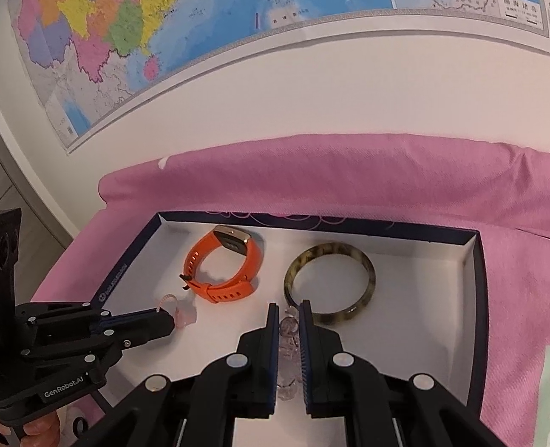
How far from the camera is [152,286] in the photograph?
0.23 meters

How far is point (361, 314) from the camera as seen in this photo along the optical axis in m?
0.15

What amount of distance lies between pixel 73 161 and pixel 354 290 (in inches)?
30.94

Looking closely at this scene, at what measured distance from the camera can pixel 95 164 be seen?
51.1 centimetres

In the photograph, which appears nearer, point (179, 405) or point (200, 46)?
point (179, 405)

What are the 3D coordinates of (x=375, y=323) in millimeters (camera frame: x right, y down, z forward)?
(60, 59, 139)

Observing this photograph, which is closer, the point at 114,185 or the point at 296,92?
the point at 296,92

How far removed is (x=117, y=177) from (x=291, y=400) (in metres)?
0.50

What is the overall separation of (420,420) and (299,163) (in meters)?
0.24

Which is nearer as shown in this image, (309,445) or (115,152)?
(309,445)

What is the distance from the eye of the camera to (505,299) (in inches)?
4.37

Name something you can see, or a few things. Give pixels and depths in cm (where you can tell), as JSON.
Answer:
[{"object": "clear crystal bead bracelet", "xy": [290, 344]}, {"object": "wall map", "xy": [243, 16]}, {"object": "shallow white box", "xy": [426, 293], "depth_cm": 14.0}, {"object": "thin pink beaded bracelet", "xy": [177, 310]}, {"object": "orange watch", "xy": [226, 267], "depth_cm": 21.3}, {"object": "tortoiseshell bangle", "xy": [330, 282]}]

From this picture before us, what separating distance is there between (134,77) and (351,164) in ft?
1.02

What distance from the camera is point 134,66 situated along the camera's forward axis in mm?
268

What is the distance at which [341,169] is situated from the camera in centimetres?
23.7

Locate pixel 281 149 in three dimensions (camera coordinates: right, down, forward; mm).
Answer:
(6, -76, 261)

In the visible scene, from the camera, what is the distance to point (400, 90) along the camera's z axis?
0.18 metres

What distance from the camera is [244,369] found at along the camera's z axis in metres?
0.07
